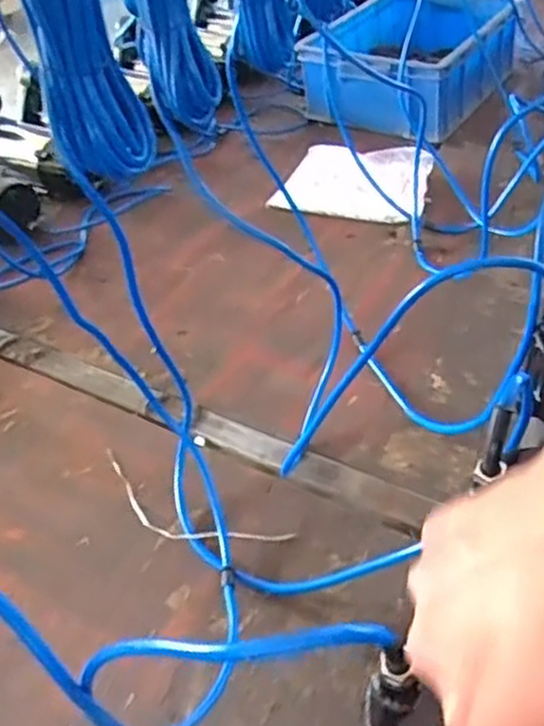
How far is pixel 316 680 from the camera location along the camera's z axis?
63.1 centimetres

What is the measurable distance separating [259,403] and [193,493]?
0.138 m

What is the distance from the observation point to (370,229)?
3.616 ft

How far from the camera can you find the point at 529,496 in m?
0.254

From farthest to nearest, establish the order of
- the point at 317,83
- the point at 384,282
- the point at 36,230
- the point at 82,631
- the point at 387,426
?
the point at 317,83 → the point at 36,230 → the point at 384,282 → the point at 387,426 → the point at 82,631

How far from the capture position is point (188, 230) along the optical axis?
1.130 metres

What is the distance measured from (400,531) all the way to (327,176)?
25.21 inches

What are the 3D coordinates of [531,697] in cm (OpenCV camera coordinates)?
(8.0, 10.1, 23.9)

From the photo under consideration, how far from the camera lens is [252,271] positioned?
1.053 m

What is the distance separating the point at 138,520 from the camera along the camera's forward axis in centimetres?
77.7

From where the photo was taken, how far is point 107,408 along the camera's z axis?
2.935 ft

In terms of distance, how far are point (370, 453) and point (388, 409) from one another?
61 mm

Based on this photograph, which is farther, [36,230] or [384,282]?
[36,230]

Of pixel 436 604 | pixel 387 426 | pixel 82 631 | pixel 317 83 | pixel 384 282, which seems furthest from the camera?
pixel 317 83

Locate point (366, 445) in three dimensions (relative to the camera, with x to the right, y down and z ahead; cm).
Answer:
(10.1, 8.5, 80.2)

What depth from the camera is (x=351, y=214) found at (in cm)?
112.7

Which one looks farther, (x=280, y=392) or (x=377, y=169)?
(x=377, y=169)

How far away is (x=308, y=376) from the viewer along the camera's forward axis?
0.888 m

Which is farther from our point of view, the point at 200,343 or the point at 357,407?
the point at 200,343

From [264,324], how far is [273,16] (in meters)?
0.385

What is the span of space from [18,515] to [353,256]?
0.547 metres

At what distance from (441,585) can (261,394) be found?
620 millimetres

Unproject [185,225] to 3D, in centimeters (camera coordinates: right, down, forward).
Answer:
(-13.2, -21.3, 113.8)
